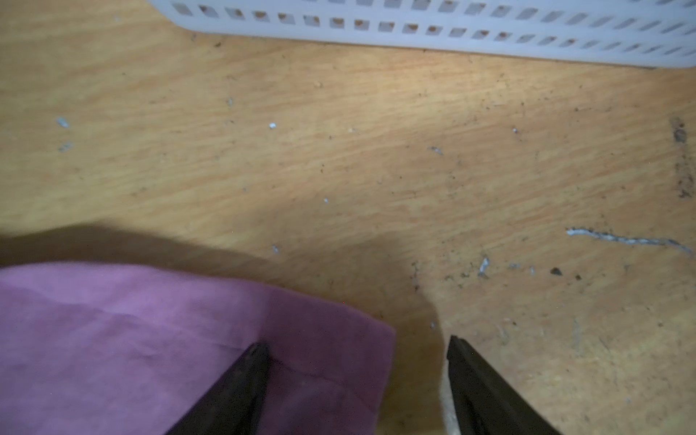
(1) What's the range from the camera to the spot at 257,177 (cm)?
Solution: 11.1 cm
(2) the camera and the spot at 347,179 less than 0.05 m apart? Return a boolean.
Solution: False
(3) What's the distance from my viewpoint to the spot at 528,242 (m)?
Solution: 0.115 m
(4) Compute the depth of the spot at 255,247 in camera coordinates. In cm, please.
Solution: 10.5 cm
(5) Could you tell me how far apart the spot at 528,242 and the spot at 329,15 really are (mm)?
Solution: 130 mm
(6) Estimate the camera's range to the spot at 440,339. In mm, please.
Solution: 105 mm
